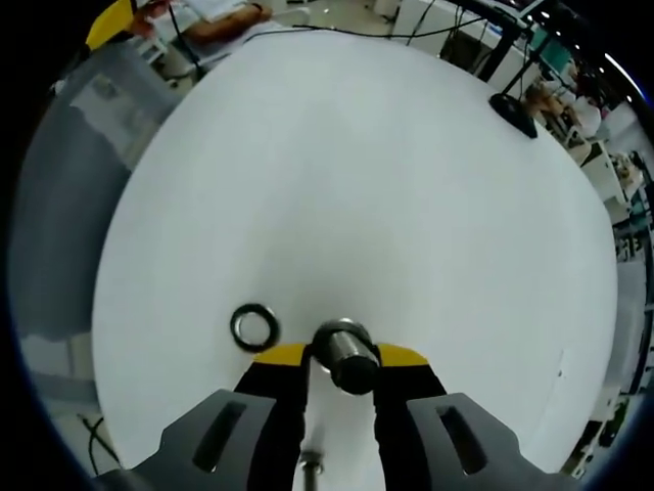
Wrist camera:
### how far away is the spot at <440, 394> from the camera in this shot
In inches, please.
It's about 2.4 inches away.

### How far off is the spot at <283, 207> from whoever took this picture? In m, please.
About 0.151 meters.

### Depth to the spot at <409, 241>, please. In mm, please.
Around 152 millimeters.

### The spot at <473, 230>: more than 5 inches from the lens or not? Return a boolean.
True

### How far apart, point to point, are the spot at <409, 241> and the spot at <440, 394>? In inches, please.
roughly 4.3 inches

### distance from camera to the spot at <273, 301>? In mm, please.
Somewhere near 136 millimeters.

